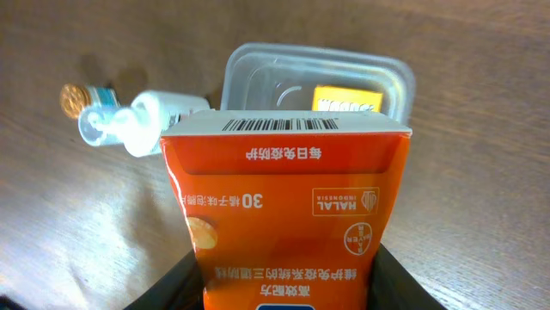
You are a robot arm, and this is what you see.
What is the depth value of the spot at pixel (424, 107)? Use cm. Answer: About 26.4 cm.
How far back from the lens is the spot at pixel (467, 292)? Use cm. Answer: About 27.1 cm.
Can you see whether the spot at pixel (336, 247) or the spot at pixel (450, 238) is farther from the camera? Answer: The spot at pixel (450, 238).
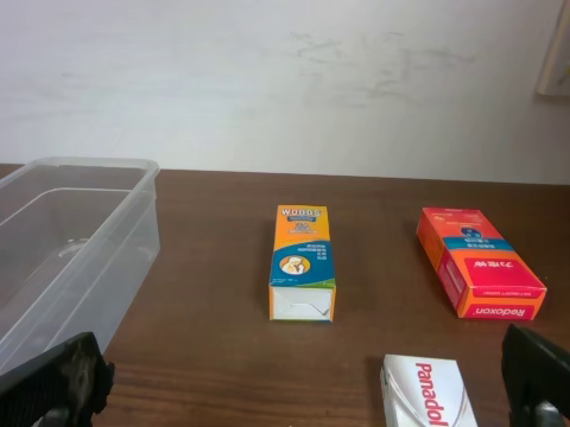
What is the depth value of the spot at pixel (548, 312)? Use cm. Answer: About 35.3 cm.
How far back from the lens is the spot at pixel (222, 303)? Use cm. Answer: About 35.7 cm.
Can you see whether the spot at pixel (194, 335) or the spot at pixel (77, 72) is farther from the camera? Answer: The spot at pixel (77, 72).
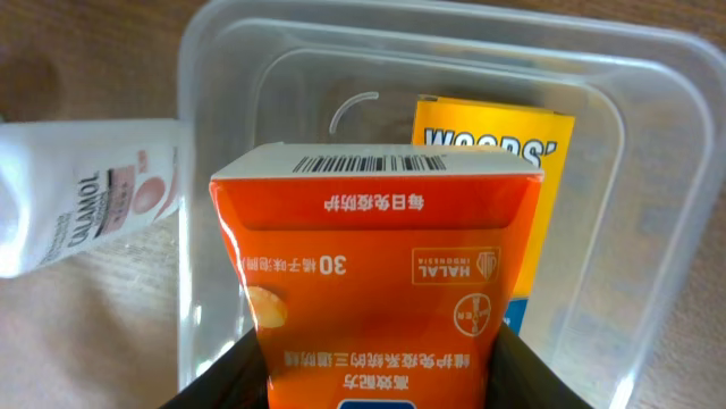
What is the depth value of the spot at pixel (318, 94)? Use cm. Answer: About 19.5 cm.
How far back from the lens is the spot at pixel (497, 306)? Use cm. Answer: About 7.5 cm.
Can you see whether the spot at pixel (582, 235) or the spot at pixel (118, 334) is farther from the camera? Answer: The spot at pixel (118, 334).
